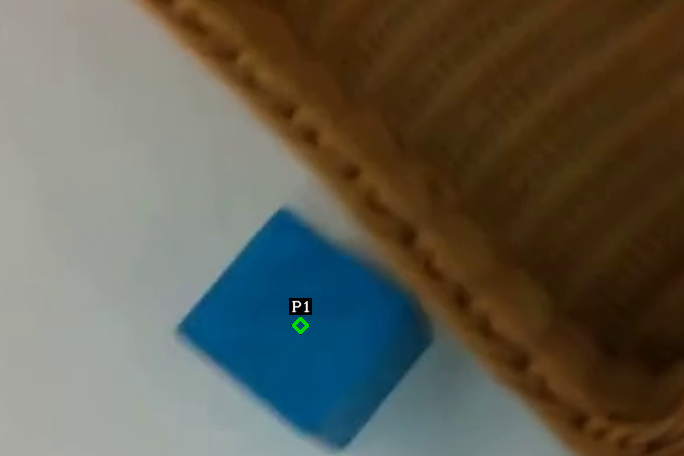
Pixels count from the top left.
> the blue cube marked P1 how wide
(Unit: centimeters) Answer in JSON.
{"value_cm": 6.2}
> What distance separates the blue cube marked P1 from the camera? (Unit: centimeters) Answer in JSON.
{"value_cm": 30.4}
